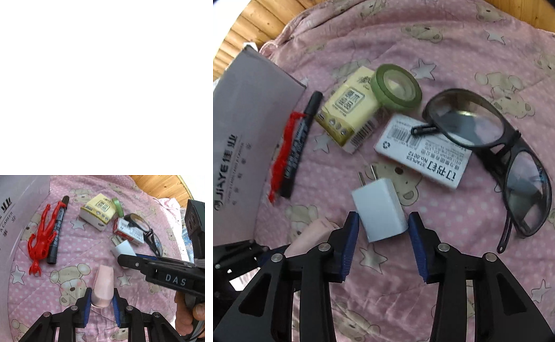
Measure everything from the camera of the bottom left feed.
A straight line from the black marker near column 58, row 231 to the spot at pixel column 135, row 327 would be 146 millimeters long.
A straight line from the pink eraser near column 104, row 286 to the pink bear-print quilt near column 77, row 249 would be 69 millimeters long.
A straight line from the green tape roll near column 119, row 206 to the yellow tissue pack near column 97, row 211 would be 54 millimeters long.
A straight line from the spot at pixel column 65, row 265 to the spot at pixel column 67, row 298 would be 47 millimeters long.
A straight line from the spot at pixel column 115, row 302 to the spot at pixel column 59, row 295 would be 76 millimeters long.
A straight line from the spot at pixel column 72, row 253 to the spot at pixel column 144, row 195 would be 376 millimeters long.
